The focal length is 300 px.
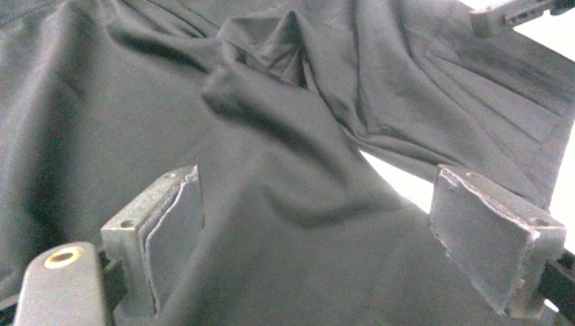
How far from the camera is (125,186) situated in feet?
0.479

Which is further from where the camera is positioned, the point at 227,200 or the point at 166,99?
the point at 166,99

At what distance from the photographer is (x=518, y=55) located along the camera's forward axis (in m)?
0.231

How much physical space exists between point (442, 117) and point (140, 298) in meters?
0.200

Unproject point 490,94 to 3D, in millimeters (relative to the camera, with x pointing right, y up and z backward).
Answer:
(150, 51, -217)

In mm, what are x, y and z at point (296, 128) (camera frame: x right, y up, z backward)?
(5, 21, -177)

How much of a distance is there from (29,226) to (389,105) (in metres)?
0.207

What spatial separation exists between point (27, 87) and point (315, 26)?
19.0cm

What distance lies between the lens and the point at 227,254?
0.136 meters

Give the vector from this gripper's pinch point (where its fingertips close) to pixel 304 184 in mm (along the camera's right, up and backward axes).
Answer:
(-1, -4, -45)

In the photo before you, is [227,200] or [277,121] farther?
[277,121]

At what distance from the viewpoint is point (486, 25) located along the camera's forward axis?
0.694 ft

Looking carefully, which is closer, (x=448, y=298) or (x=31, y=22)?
(x=448, y=298)

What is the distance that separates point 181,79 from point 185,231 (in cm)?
12.9

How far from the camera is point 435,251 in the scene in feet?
0.491

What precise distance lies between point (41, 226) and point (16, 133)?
0.056 metres

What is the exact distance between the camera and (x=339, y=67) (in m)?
0.208

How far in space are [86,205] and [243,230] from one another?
75 mm

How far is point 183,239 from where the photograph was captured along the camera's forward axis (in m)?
0.083

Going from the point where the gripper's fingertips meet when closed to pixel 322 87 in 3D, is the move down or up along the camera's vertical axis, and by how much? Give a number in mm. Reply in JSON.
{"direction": "up", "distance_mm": 58}

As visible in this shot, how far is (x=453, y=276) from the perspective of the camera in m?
0.145

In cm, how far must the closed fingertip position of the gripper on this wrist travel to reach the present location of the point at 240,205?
5.0

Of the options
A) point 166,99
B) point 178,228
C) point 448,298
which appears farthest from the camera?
point 166,99

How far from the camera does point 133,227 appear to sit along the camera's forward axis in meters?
0.062

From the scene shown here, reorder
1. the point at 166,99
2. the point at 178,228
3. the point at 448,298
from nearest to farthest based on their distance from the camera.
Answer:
1. the point at 178,228
2. the point at 448,298
3. the point at 166,99

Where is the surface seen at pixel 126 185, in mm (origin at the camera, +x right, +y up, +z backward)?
(-80, -11, -146)

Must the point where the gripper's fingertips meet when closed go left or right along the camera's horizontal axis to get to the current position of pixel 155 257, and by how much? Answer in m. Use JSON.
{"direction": "left", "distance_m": 0.040}
